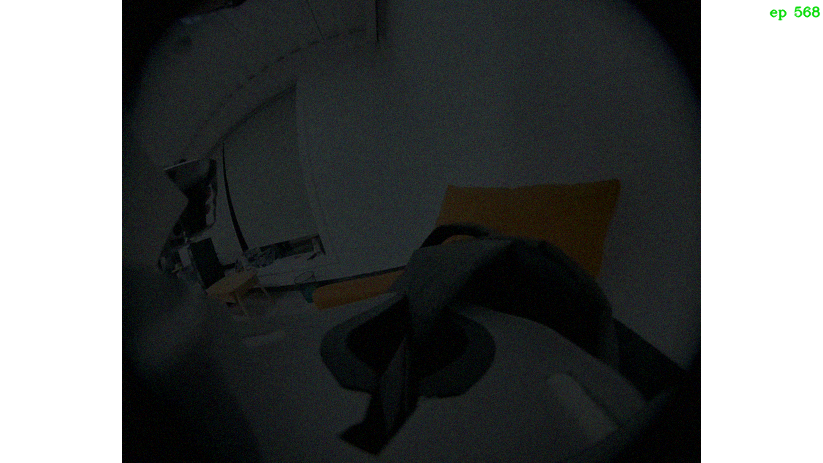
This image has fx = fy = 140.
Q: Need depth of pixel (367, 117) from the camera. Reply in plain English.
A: 98.4 centimetres or so.
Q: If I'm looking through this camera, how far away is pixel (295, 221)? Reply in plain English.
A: Around 125.0 centimetres.
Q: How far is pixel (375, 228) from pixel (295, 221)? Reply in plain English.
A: Looks like 97.0 centimetres.
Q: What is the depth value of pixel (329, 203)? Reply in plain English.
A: It's roughly 115.0 centimetres from the lens.
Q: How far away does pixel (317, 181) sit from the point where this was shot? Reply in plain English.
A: 108.1 centimetres, roughly.
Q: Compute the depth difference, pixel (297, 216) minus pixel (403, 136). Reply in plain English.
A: Roughly 17.3 centimetres farther from the camera.
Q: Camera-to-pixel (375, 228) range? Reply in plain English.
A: Its depth is about 126.0 centimetres.
